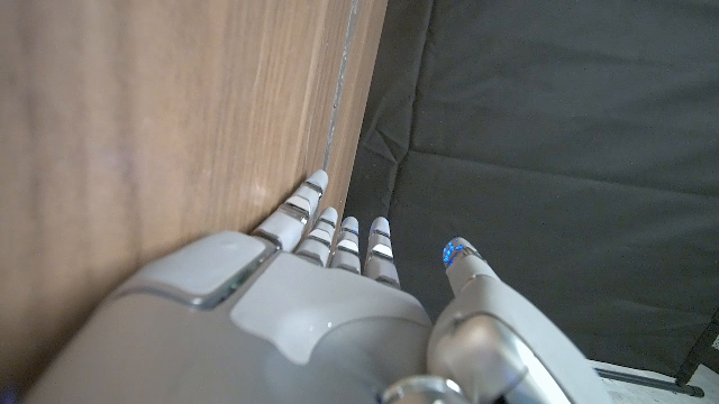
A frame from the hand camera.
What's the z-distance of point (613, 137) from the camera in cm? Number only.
44.7
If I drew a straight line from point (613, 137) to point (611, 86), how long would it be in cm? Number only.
8.0
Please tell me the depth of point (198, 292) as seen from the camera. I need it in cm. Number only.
5.5
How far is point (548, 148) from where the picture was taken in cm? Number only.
46.7
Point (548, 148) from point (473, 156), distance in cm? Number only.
13.3
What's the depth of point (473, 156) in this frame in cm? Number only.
49.0
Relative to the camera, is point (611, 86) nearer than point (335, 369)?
No
